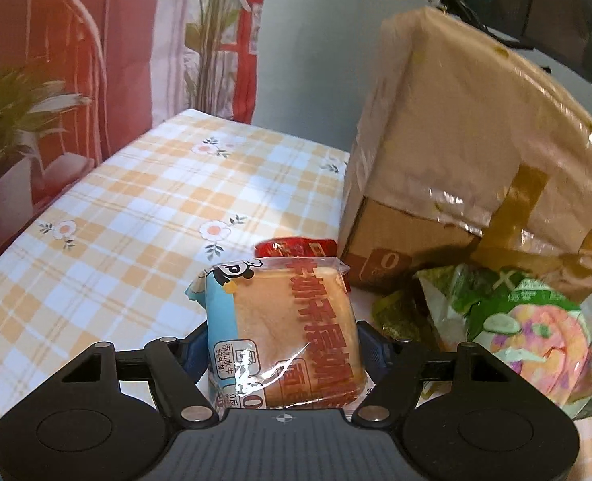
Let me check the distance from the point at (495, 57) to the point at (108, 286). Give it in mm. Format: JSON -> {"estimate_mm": 316}
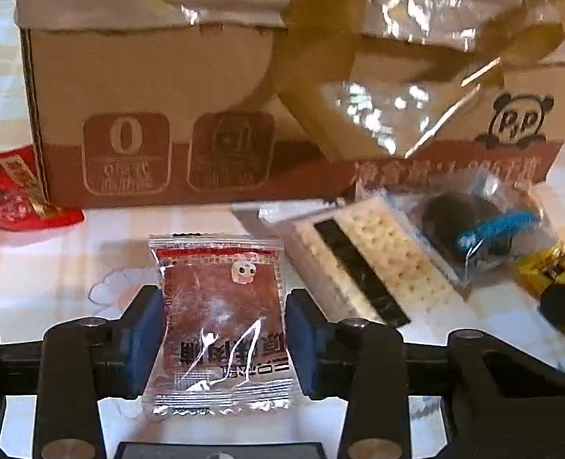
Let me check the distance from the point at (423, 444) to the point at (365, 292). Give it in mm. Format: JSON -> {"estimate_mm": 61}
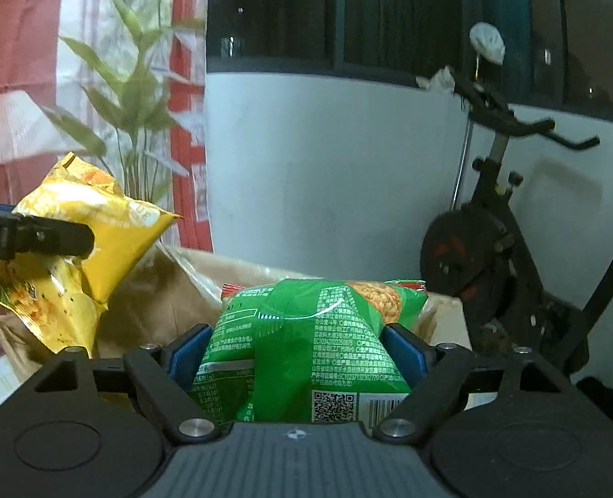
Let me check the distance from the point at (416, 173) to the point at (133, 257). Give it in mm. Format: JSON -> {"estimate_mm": 1355}
